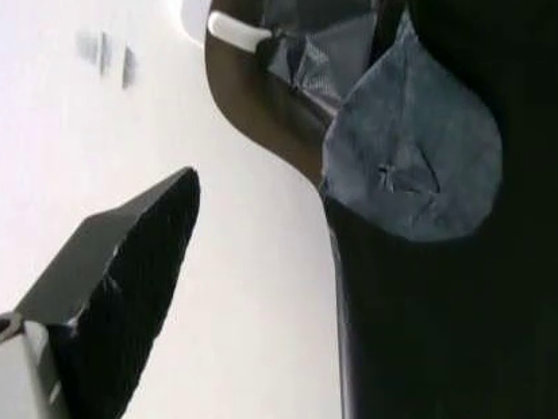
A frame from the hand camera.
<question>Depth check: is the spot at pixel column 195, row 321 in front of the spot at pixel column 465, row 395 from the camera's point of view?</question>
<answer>nope</answer>
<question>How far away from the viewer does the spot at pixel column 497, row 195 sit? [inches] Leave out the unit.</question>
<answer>6.9</answer>
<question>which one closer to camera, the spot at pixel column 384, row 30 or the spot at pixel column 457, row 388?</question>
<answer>spot at pixel column 384, row 30</answer>
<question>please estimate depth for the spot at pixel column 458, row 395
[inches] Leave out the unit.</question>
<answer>8.1</answer>
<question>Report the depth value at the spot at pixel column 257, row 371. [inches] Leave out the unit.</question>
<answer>12.6</answer>
